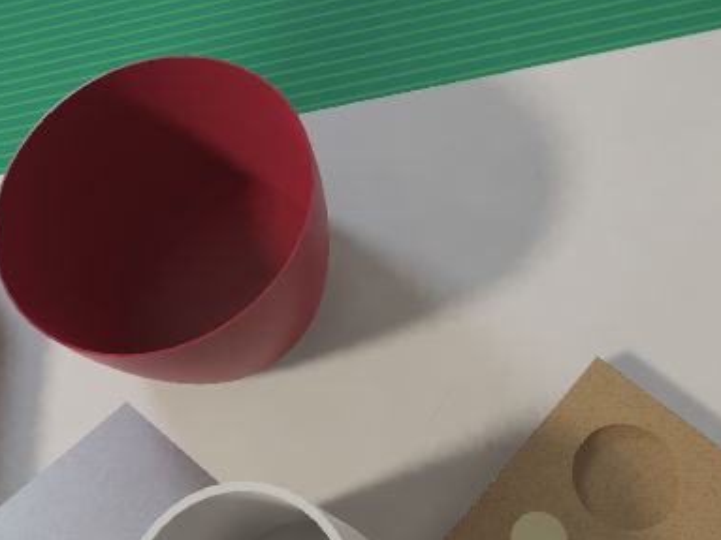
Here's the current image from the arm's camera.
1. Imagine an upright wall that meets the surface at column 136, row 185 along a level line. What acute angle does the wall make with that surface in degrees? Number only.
13
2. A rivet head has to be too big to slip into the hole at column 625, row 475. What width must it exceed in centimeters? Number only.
4
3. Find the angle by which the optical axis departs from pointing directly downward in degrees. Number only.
24
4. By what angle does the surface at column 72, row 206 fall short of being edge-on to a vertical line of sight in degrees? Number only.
8
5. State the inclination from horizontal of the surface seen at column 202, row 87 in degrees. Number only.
86
